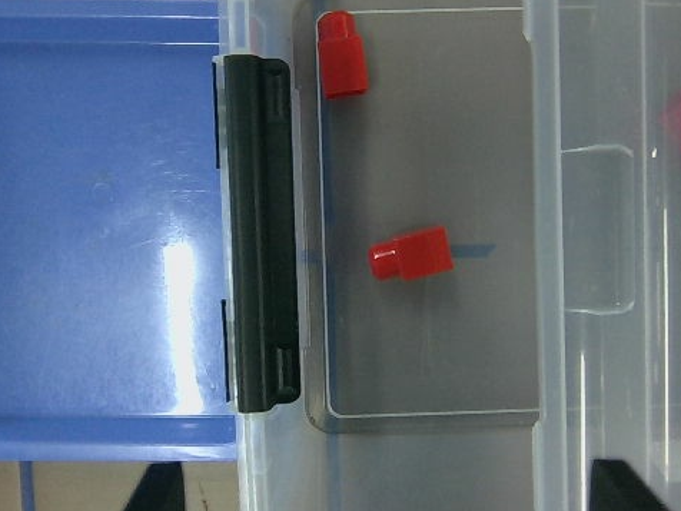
| the spot at (x=631, y=488) depth (from camera) | 13 cm. |
| the red block near (x=411, y=252) depth from viewpoint | 47 cm. |
| depth of the spot at (x=172, y=212) | 50 cm. |
